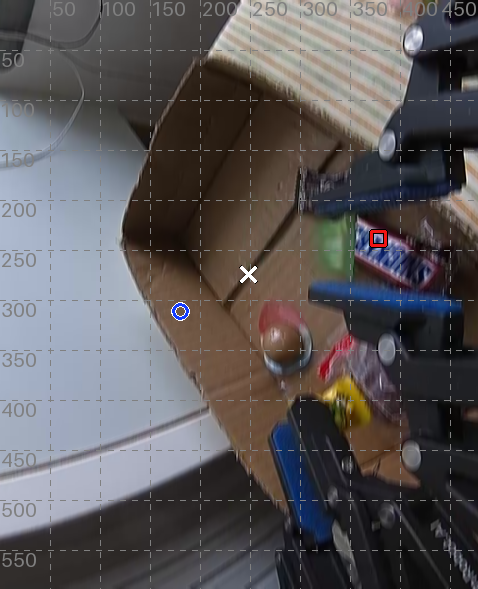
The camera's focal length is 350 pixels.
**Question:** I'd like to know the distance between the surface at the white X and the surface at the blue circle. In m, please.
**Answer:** Close to 0.057 m.

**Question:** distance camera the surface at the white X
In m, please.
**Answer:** It's 0.256 m away.

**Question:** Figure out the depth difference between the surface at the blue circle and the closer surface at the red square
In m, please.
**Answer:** Something like 0.091 m.

